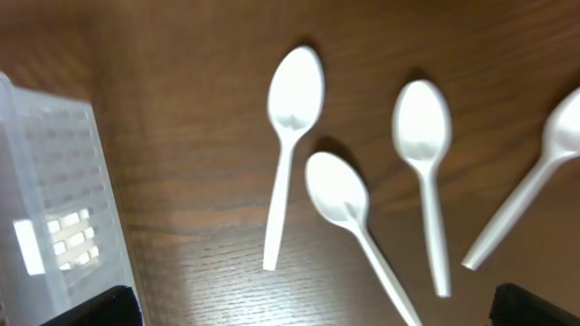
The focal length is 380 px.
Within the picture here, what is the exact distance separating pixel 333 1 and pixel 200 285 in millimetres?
239

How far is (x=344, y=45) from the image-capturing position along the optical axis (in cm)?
27.2

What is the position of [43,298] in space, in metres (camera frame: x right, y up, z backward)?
(-0.199, -0.110, -0.305)

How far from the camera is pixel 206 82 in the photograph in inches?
11.10

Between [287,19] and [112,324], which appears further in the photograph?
[287,19]

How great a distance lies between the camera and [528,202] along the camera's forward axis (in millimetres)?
273

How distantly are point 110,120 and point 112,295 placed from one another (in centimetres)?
23.4

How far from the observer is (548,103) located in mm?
265

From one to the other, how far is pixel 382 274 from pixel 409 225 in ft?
0.146

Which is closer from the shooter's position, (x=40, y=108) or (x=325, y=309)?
(x=40, y=108)

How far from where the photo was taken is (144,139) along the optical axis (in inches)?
11.42

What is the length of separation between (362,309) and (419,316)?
4.5 centimetres

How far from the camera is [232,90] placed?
281 millimetres

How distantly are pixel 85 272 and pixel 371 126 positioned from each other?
0.218 meters

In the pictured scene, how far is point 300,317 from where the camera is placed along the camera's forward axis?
0.971 ft

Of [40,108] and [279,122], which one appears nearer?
[40,108]

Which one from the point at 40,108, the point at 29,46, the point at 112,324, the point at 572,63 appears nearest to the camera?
the point at 112,324

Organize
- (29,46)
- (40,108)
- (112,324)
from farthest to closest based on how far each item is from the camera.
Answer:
(29,46), (40,108), (112,324)

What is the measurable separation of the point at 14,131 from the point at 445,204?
279 mm

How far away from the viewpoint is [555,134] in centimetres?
26.1

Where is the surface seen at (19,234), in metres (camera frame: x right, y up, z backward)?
(-0.214, -0.057, -0.301)

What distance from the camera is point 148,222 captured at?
11.68 inches

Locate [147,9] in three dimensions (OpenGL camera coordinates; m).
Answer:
(-0.103, 0.111, -0.280)
